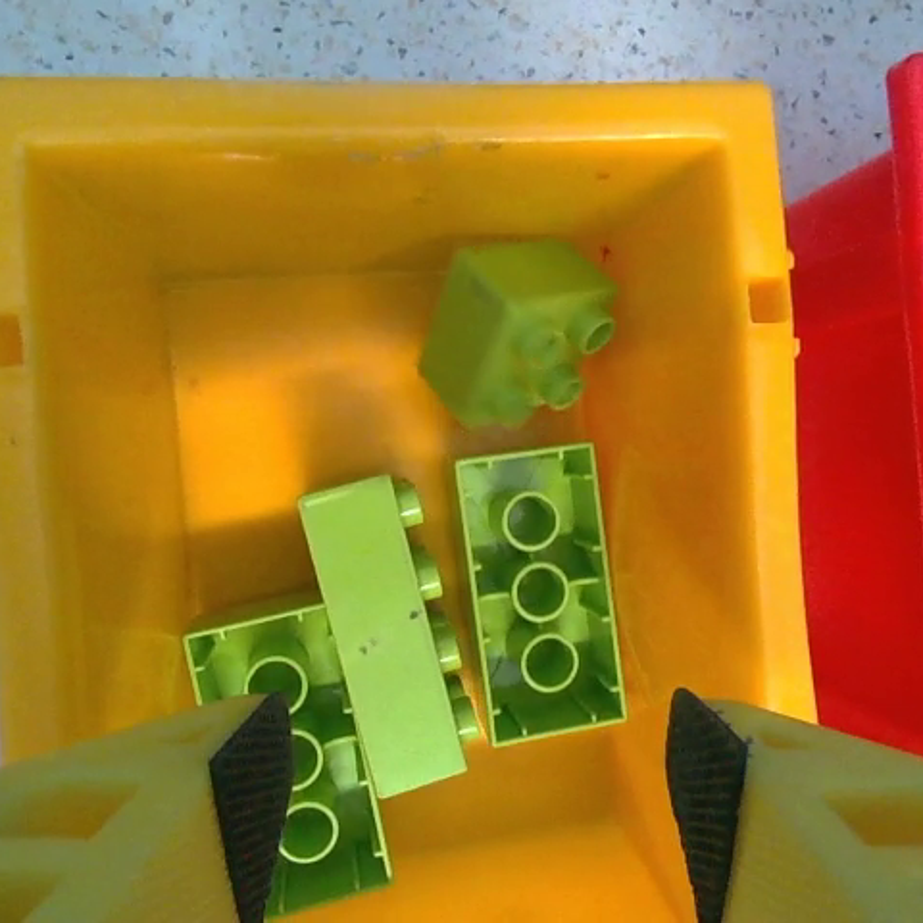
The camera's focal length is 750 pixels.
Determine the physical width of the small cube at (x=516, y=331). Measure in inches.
Approximately 1.5 inches
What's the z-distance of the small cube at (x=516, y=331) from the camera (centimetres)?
Approximately 14.3 centimetres
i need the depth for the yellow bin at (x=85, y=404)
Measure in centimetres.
Approximately 11.3 centimetres
